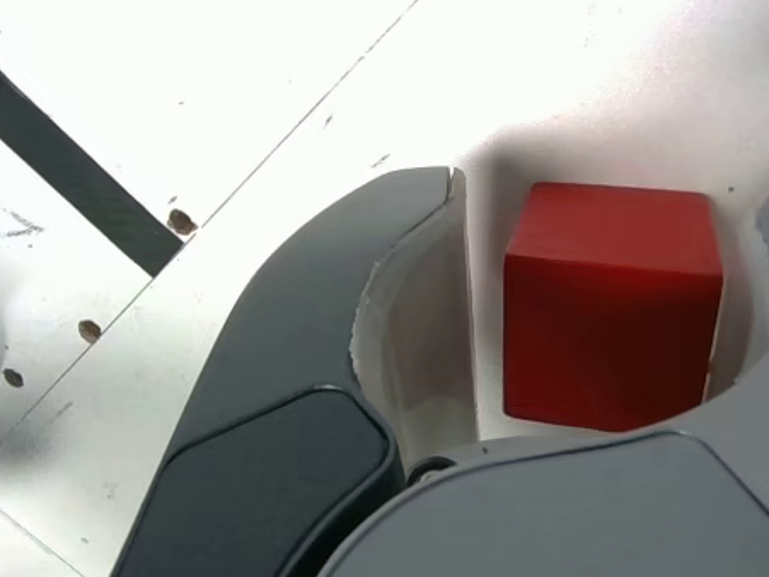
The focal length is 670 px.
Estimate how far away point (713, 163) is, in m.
0.150
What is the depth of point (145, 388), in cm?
23.1
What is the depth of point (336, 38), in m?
0.158
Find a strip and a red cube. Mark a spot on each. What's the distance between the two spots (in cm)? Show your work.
Strip: at (38, 132), depth ≈ 19.3 cm
Red cube: at (612, 311), depth ≈ 12.5 cm
Difference across the image ≈ 15.8 cm
Depth difference = 19.3 − 12.5 = 6.8 cm
Distance = √(difference across the image² + depth difference²) = √(15.8² + 6.8²) = 17.2 cm
